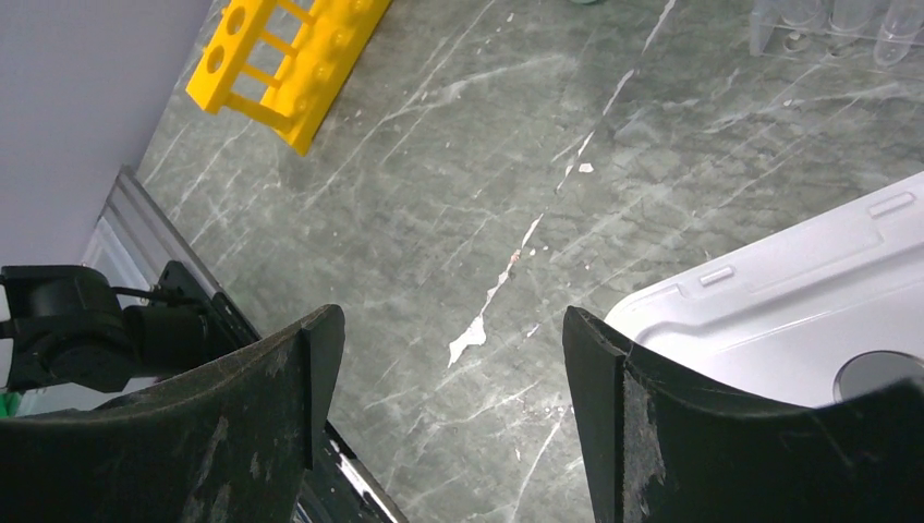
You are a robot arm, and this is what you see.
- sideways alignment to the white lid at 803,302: 0.15 m to the right
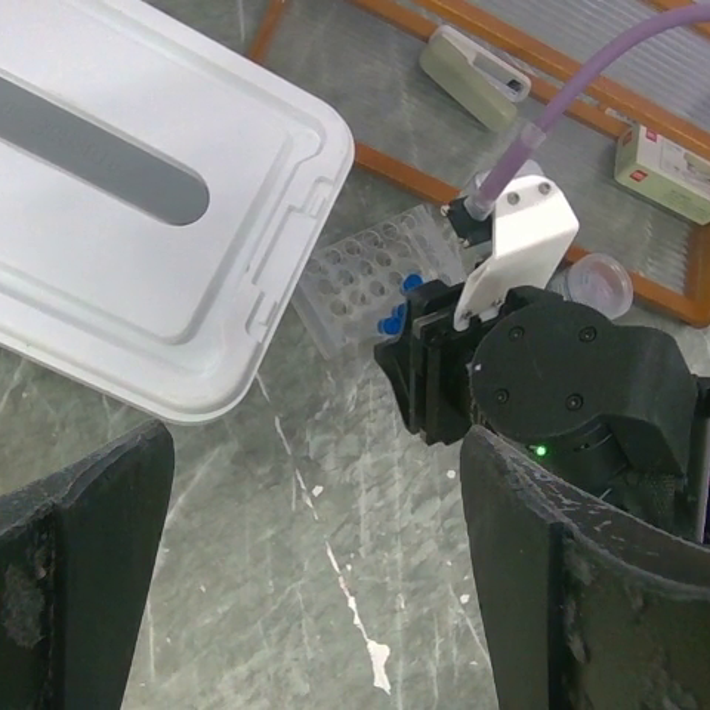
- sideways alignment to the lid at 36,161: 0.15 m to the left
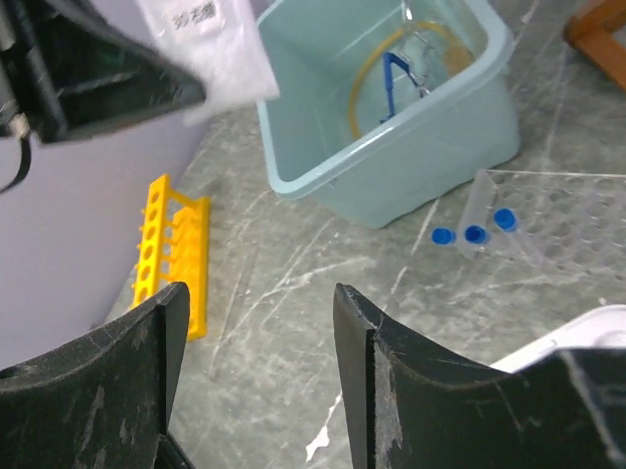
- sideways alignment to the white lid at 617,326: 0.24 m to the right
